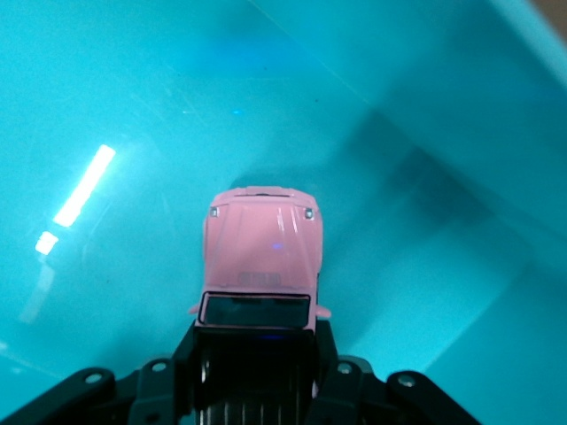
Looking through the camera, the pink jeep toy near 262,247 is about 14.6 centimetres away.
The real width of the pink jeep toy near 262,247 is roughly 5.0 centimetres.
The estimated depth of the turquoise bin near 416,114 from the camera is 14.8 centimetres.
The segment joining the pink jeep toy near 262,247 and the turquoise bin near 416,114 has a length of 8.8 centimetres.
